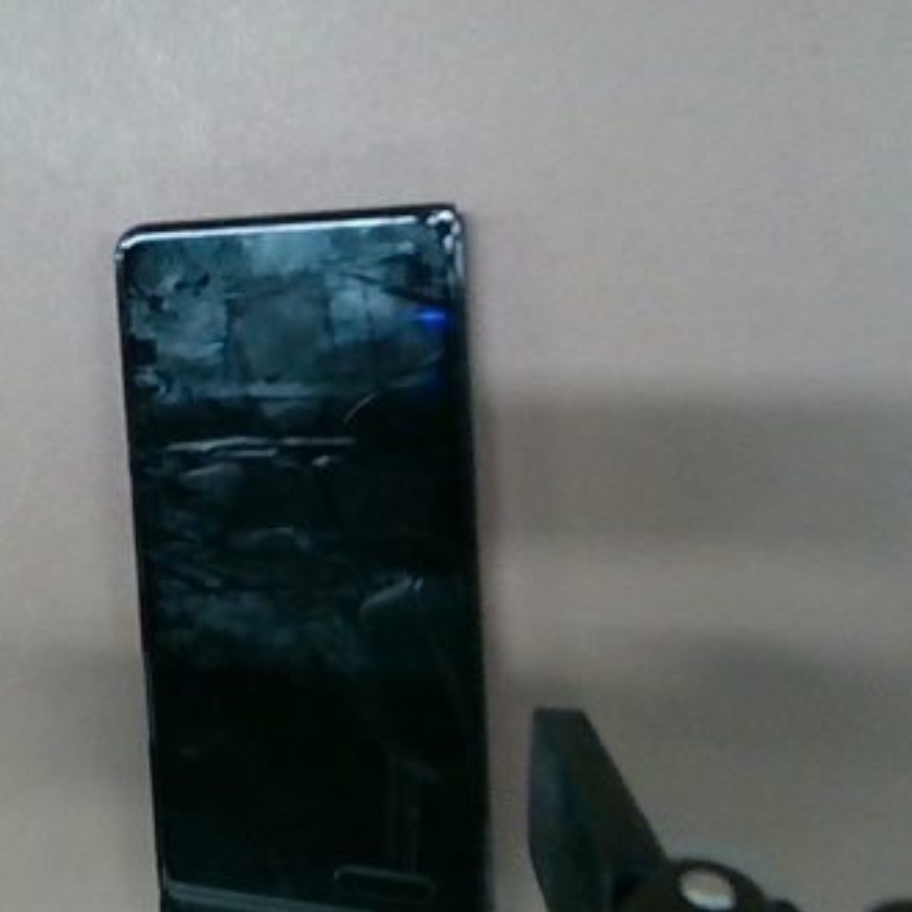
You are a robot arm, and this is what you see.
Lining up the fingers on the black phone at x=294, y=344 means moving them 1.1 centimeters to the right and 5.4 centimeters up.
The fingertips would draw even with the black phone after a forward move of 6.1 centimeters.
